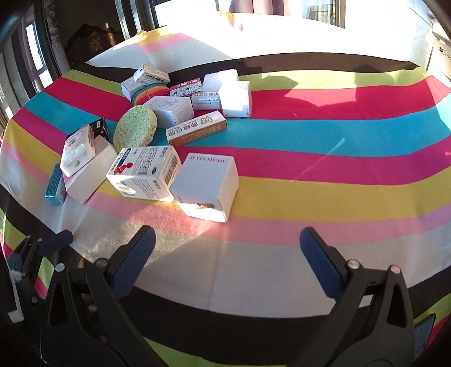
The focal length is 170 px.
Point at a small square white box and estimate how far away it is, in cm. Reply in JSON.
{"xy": [204, 187], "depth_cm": 11.9}
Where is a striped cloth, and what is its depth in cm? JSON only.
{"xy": [343, 148], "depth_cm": 17.8}
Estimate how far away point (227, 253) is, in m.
0.127
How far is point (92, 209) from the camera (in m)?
0.163
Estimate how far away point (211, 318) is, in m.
0.095
